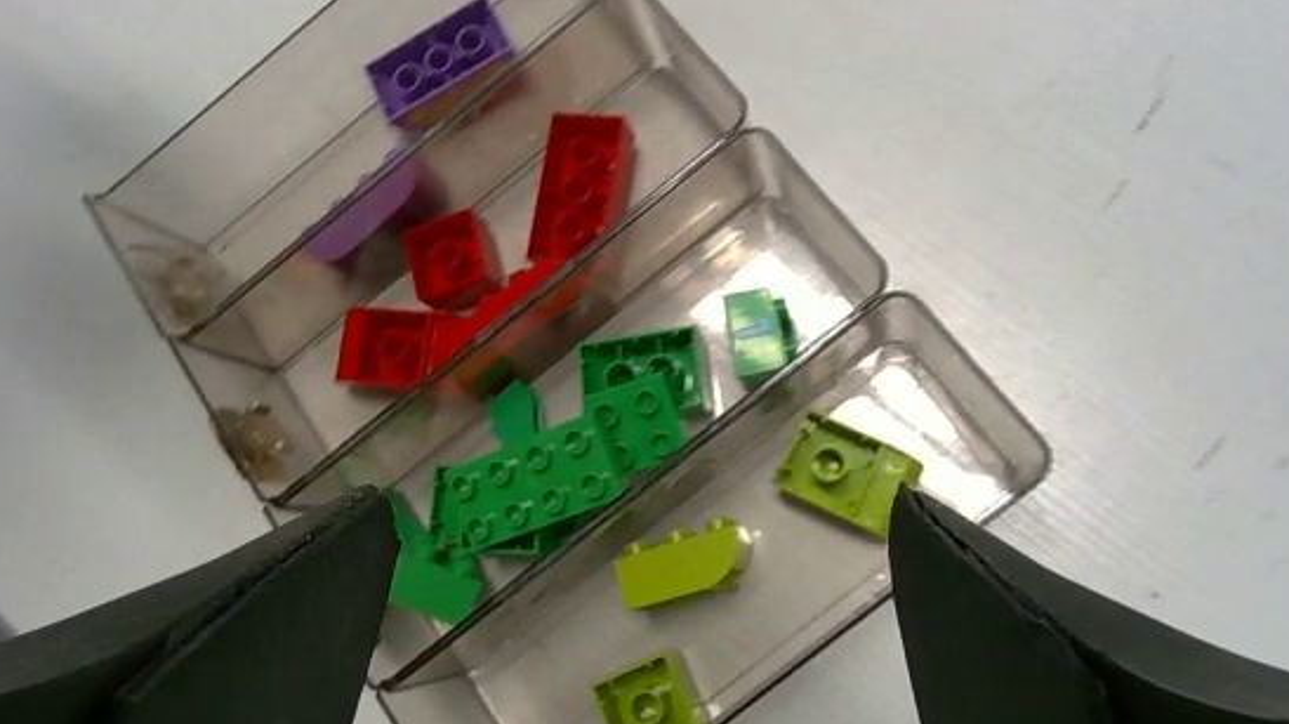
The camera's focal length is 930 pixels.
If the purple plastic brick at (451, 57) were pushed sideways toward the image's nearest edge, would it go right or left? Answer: left
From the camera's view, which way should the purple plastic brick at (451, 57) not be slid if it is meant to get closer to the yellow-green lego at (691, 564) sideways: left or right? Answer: left
